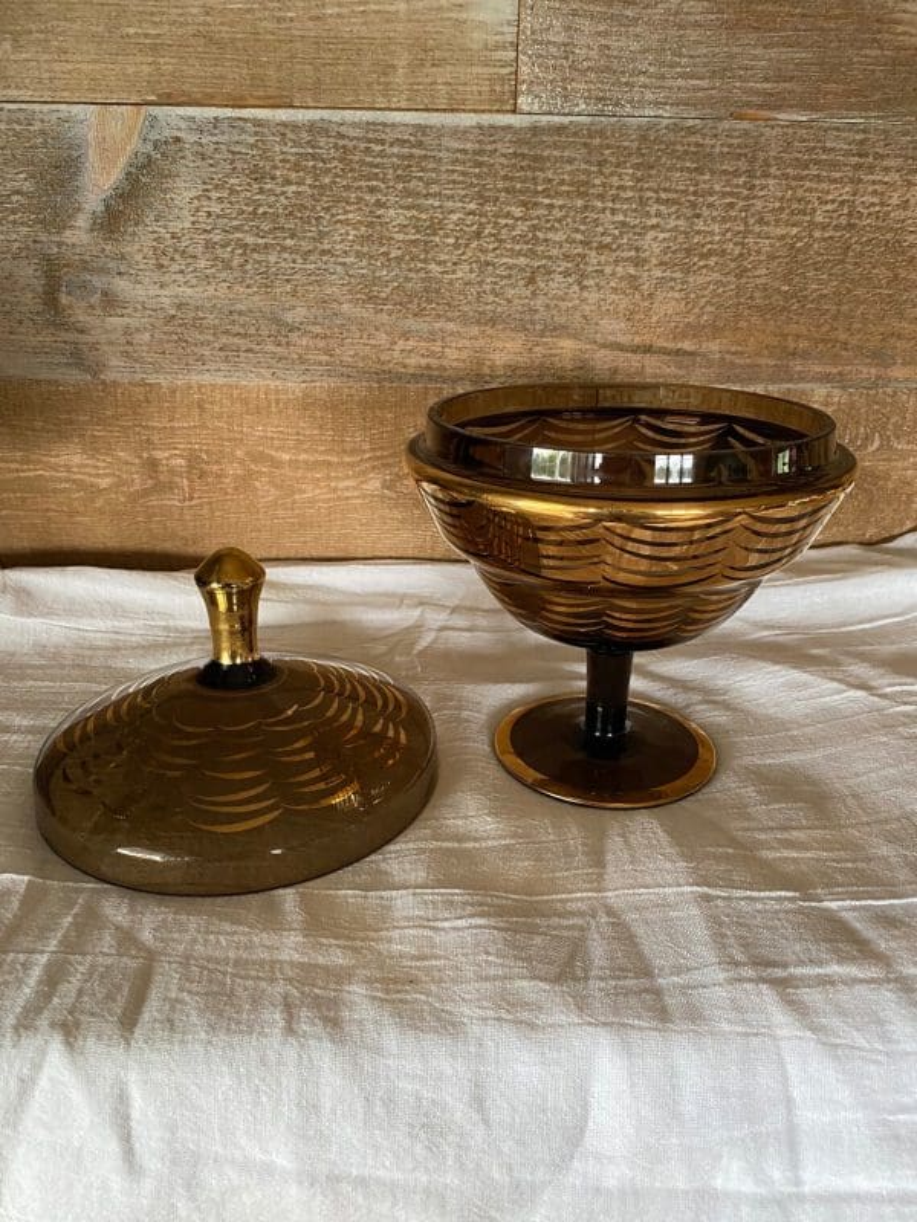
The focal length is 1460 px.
**Question:** In person, which is bigger, the pedestal stem at (605, 700) or the circular glass base at (616, 776)? Tell me briefly.
**Answer:** The circular glass base comes out bigger.

**Question:** Measured side to side, is the amber glass candy dish at (622, 549) larger than 20 centimeters?
**Answer:** nope

**Question:** Can you tell me which is farther away, the circular glass base at (616, 776) or the amber glass candy dish at (622, 549)? Tell me briefly.
**Answer:** The more distant is the circular glass base.

**Question:** Let me check the distance from the lid finial at (233, 604) to the pedestal stem at (605, 700). Tell me briefly.
**Answer:** I'd say 13.8 centimeters.

